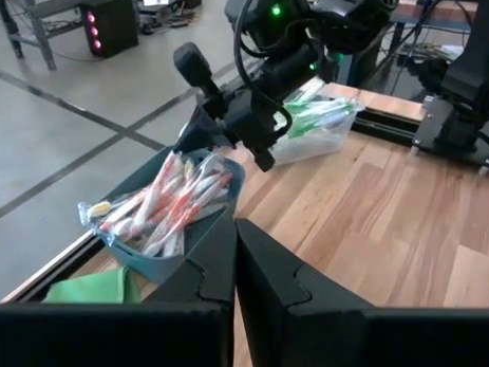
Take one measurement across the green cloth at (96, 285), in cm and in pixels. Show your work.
Actual size: about 11.1 cm
Edge pixels: (53, 285), (136, 285)
Size in pixels = 136 - 53 = 83 px
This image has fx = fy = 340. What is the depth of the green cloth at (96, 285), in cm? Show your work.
Depth = focal length * actual size / size in pixels = 340 * 11.1 / 83 = 45.5 cm
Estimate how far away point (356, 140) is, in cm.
69.4
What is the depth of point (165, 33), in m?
4.231
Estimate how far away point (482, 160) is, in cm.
58.7
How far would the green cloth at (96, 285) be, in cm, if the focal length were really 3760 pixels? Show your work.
Depth = focal length * actual size / size in pixels = 3760 * 11.1 / 83 = 502.8 cm
